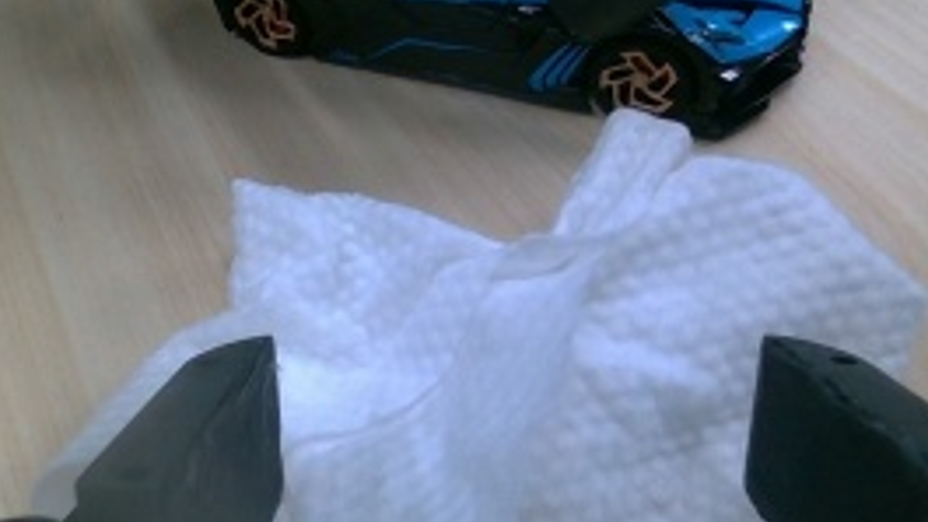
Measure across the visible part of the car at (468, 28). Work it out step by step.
Actual span ≈ 13.5 cm
Edge pixels: (225, 28), (807, 28)
Span in the image = 807 − 225 = 582 px
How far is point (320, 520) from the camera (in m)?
0.114
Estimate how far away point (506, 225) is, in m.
0.156
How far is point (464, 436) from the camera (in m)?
0.113
